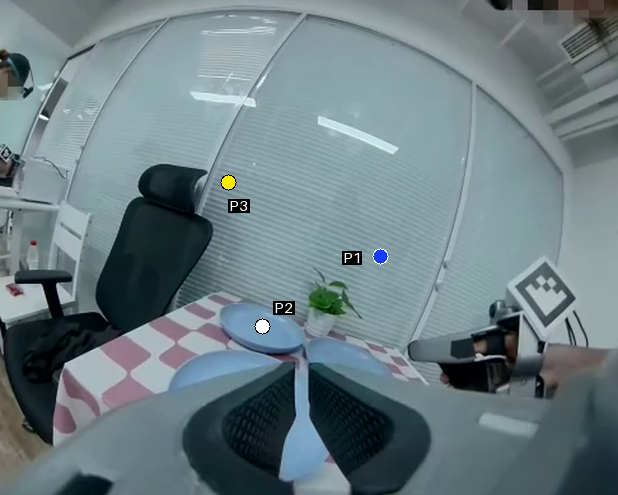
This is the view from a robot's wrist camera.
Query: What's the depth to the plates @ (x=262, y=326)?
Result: Approximately 53.5 cm
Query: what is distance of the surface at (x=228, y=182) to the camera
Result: Approximately 76.8 cm
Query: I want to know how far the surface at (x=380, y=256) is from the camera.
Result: Approximately 77.3 cm
